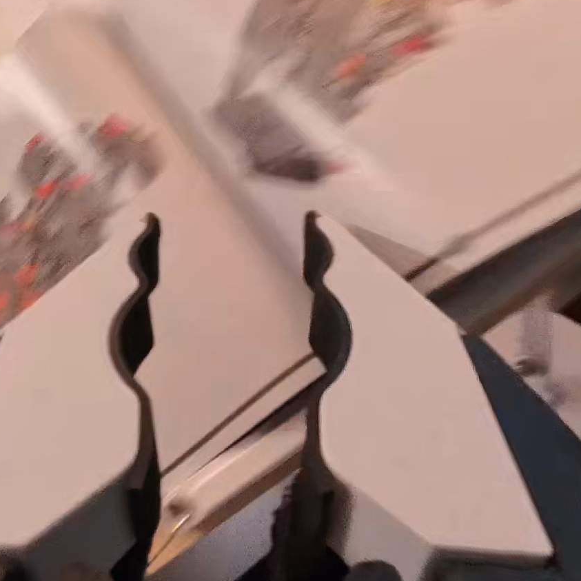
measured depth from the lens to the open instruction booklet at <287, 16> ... 0.200m
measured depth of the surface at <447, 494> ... 0.071m
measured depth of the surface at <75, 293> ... 0.099m
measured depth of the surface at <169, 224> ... 0.209m
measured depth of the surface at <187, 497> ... 0.201m
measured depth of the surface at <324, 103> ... 0.186m
